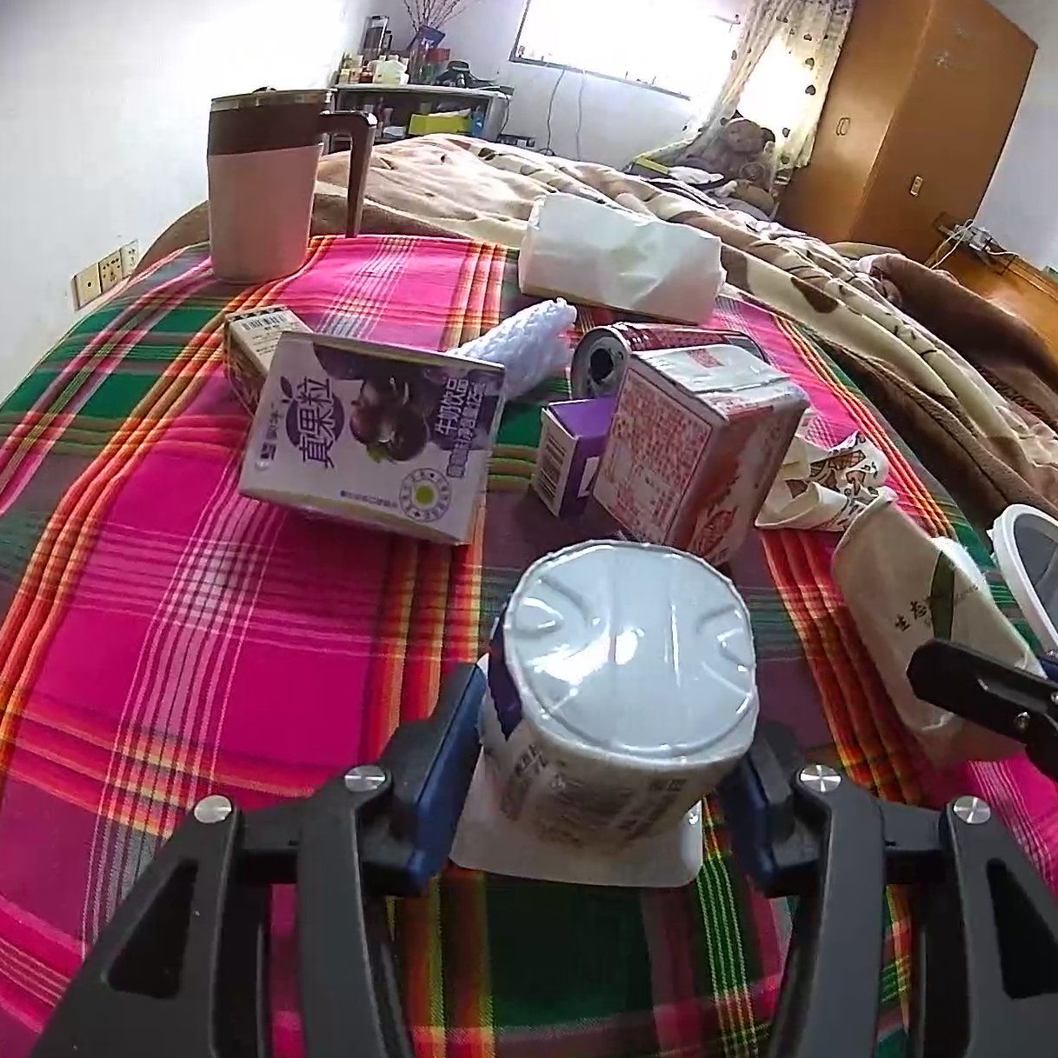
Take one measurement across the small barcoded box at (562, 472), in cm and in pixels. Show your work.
True span ≈ 4.2 cm
Edge pixels: (553, 514), (580, 399)
Span in the image = √((580 - 553)² + (514 - 399)²) = 118 px
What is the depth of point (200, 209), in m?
0.440
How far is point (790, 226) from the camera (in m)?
2.142
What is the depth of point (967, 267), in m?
1.454
